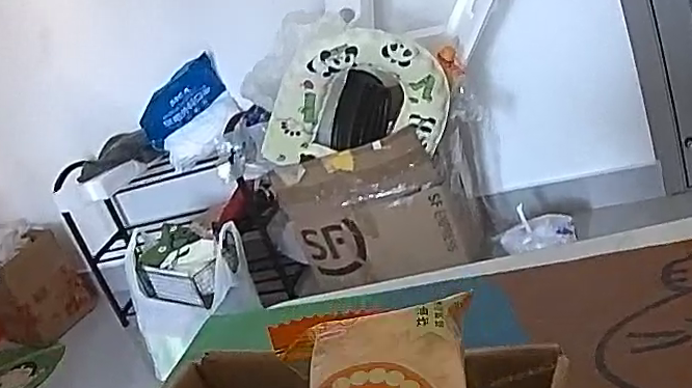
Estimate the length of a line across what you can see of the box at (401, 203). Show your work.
Physical size ≈ 42.5 cm
Endpoints: (293, 229), (472, 187)
Size in the image = √((472 - 293)² + (229 - 187)²) = 184 px
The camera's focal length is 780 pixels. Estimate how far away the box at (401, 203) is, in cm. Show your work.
Depth = focal length × physical size / size in the image = 780 × 42.5 / 184 = 180.2 cm
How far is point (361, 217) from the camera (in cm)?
172.7
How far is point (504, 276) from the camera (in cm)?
48.1
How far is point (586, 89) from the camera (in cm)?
180.2
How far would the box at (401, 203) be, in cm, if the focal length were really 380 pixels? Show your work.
Depth = focal length × physical size / size in the image = 380 × 42.5 / 184 = 87.8 cm
